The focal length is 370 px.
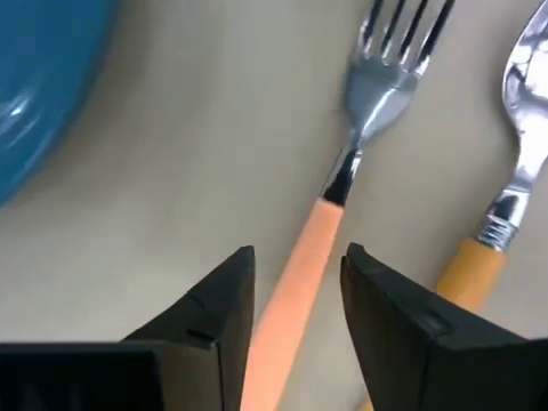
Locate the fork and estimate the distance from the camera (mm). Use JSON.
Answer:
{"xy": [347, 171], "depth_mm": 128}

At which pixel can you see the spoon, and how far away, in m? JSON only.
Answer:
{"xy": [547, 93], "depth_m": 0.109}

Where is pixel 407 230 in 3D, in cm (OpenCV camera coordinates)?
(4.7, 0.9, 12.9)

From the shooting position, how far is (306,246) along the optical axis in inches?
5.13

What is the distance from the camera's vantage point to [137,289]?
0.526ft

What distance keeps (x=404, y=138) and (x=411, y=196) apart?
0.02 meters

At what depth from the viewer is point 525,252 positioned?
12.1 cm

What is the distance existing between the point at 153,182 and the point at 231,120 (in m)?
0.04

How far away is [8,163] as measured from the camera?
147mm

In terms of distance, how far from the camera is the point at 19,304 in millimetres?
178

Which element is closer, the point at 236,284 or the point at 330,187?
the point at 236,284

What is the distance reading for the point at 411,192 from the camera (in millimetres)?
127

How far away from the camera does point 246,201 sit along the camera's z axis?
5.60 inches

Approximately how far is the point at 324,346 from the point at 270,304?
2.8 cm

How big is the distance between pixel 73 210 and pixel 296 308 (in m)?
0.11

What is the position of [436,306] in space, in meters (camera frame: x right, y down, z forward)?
(0.030, 0.019, 0.068)

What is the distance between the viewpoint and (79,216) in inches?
6.38

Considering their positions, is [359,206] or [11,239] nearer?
[359,206]
